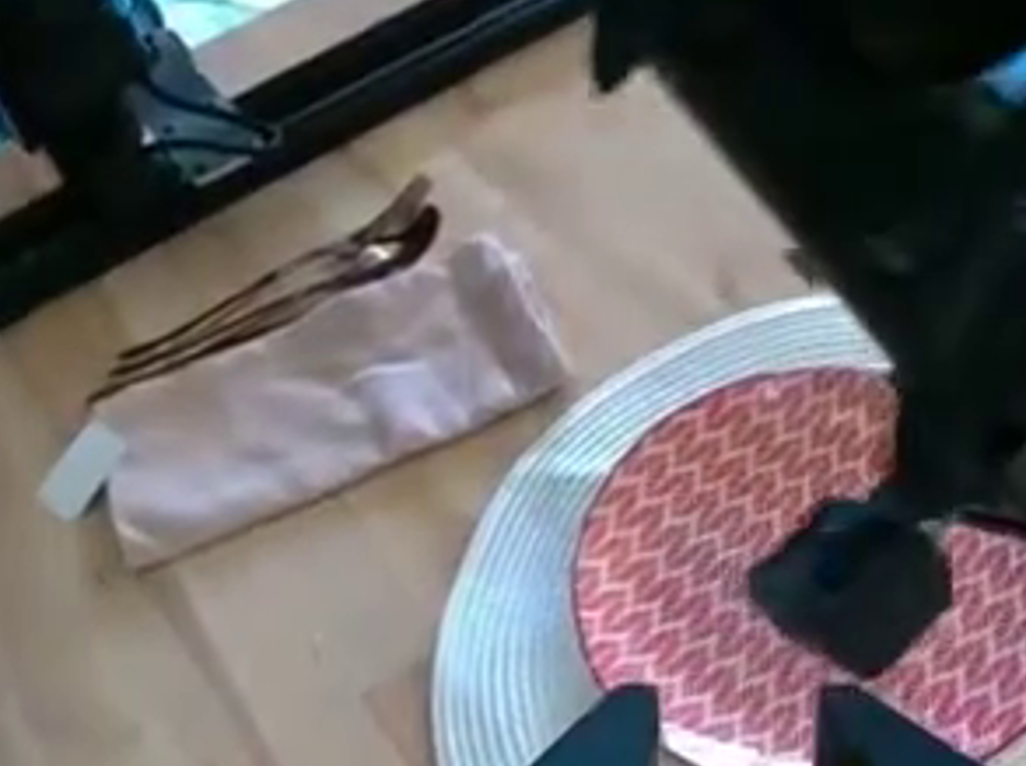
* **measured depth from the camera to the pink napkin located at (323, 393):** 59 cm
